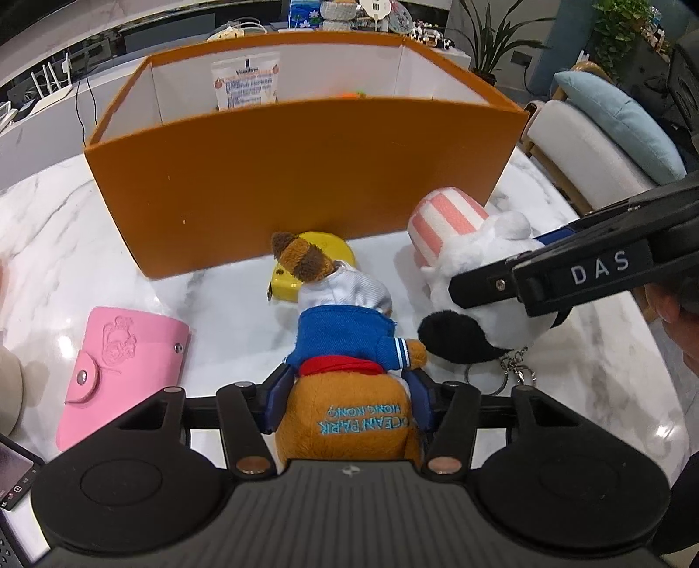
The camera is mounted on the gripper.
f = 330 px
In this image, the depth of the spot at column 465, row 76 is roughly 0.238 meters.
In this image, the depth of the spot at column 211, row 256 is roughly 0.213 meters.
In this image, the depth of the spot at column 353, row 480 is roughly 0.055 meters.
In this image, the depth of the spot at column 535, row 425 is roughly 0.069 meters.
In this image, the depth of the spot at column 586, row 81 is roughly 0.528 meters.
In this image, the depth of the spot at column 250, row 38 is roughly 0.249 meters.
